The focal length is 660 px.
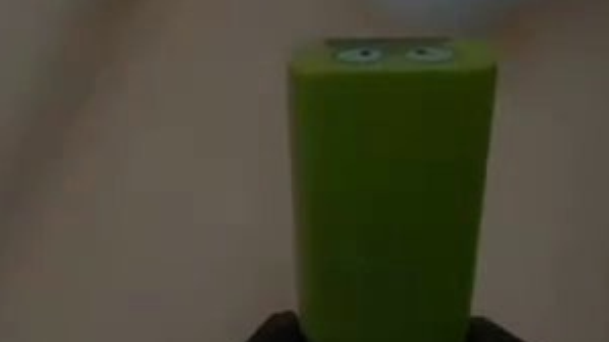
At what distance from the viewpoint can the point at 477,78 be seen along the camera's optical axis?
7.7cm

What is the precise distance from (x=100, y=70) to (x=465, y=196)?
21.8cm

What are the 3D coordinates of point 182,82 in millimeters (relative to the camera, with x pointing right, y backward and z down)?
(-48, -266, -34)

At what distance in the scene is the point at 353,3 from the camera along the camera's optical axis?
27.1cm

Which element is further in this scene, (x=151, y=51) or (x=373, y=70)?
(x=151, y=51)

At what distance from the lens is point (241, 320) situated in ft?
0.766

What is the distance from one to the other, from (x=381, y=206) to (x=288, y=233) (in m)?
0.161

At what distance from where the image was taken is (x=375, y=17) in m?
0.269

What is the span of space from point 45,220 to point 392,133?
20.5cm

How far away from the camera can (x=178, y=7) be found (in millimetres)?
277

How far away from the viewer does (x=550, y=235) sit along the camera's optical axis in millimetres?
235

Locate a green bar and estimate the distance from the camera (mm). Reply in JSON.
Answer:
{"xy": [383, 263], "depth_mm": 86}

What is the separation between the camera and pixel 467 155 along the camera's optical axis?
0.080m

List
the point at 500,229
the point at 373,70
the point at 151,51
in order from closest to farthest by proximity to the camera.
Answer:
the point at 373,70 < the point at 500,229 < the point at 151,51

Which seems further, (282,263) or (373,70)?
(282,263)

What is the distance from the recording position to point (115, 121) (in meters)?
0.263

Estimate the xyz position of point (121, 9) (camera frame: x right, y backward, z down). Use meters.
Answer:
(-0.074, -0.279, -0.065)

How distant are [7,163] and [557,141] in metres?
0.211
